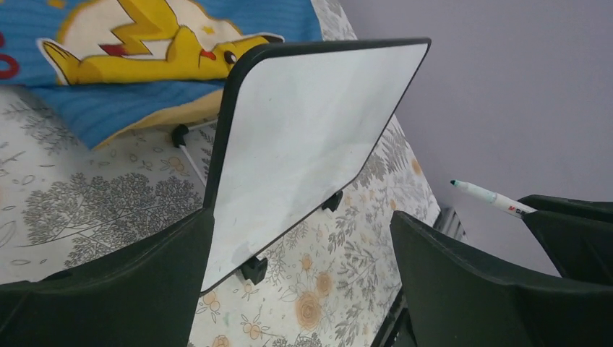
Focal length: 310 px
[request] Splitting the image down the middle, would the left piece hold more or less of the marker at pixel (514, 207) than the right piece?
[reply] less
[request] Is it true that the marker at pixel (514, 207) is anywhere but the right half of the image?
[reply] no
